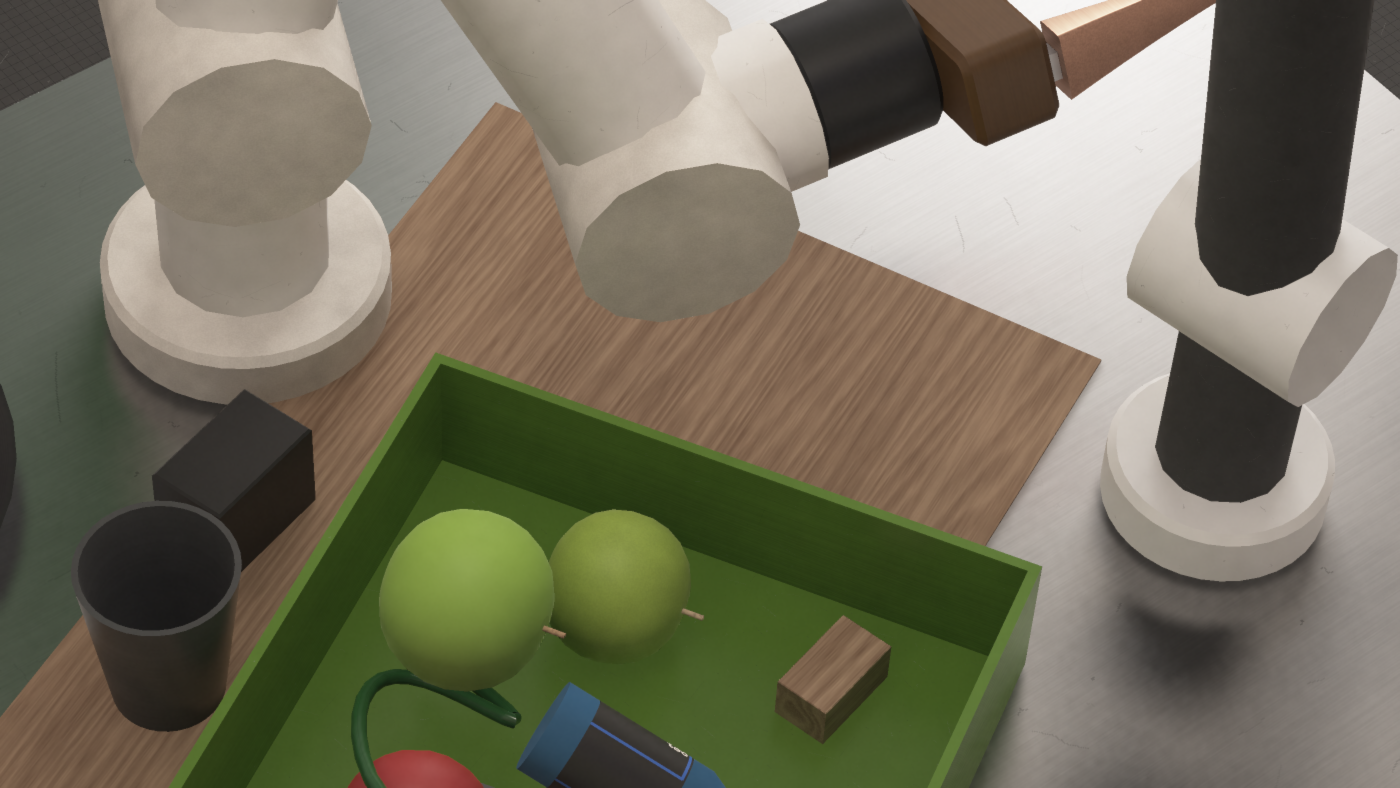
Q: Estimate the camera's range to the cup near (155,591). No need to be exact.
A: 6 feet
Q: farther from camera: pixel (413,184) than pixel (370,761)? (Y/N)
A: Y
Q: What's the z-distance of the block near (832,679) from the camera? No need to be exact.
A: 6 feet
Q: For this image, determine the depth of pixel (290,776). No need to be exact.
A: 6 feet
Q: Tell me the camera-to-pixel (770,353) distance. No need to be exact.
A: 6 feet
